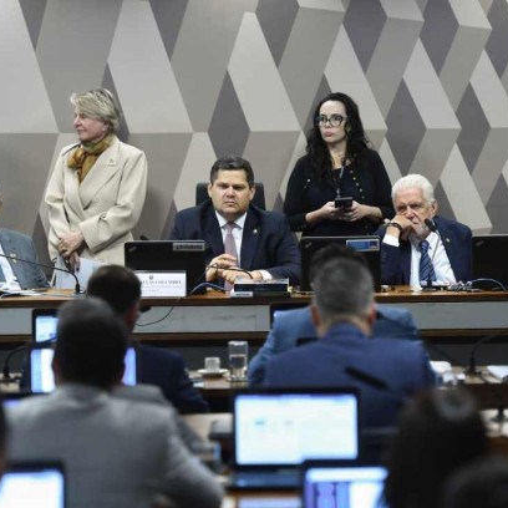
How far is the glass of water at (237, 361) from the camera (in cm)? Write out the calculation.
Endpoints: (237, 340), (237, 381)
True size ≈ 17.6 cm
Size in the image = 381 - 340 = 41 px
Focal length ≈ 2610 px
Distance = focal length * true size / size in the image = 2610 * 17.6 / 41 = 1120.4 cm
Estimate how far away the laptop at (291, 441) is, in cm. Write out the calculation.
Endpoints: (232, 438), (358, 438)
True size ≈ 35.6 cm
Size in the image = 358 - 232 = 126 px
Distance = focal length * true size / size in the image = 2610 * 35.6 / 126 = 737.4 cm
